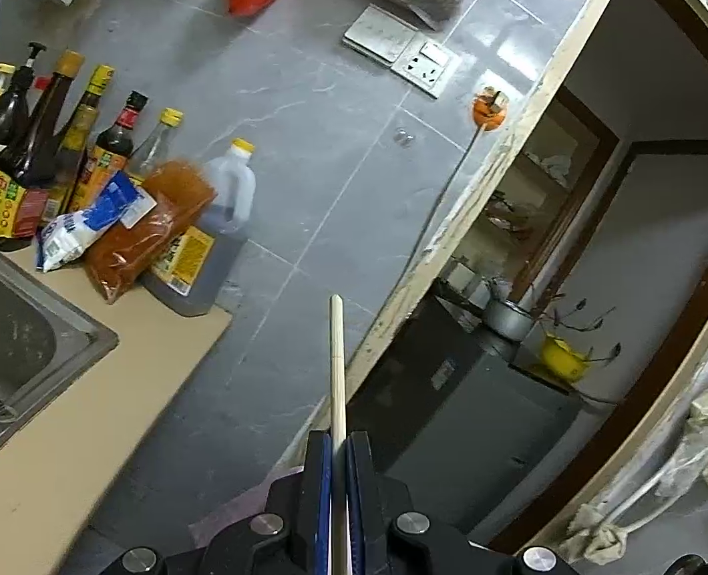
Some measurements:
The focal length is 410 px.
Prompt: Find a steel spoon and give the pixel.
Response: can't see any steel spoon

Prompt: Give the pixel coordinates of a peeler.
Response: not visible

Prompt: Estimate depth: the wooden chopstick at pixel (338, 380).
Response: ~5.5 inches

